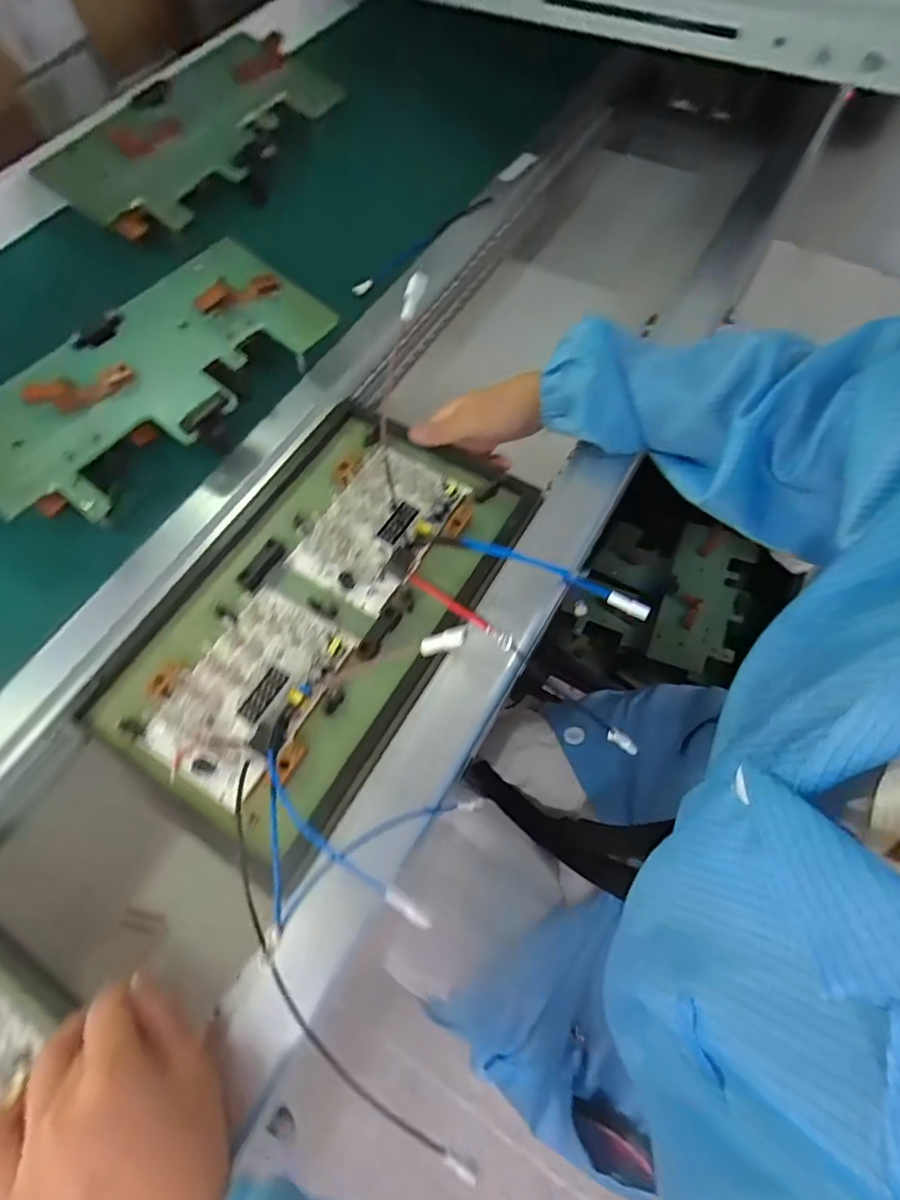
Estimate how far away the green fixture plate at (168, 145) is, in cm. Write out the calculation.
Edge pixels: (87, 218), (307, 63)
True size ~ 26.6 cm
Size in pixels = sqrt((307 - 87)**2 + (218 - 63)**2) = 269 px
Focal length ~ 540 px
Distance from the camera = focal length * true size / size in pixels = 540 * 26.6 / 269 = 53.4 cm
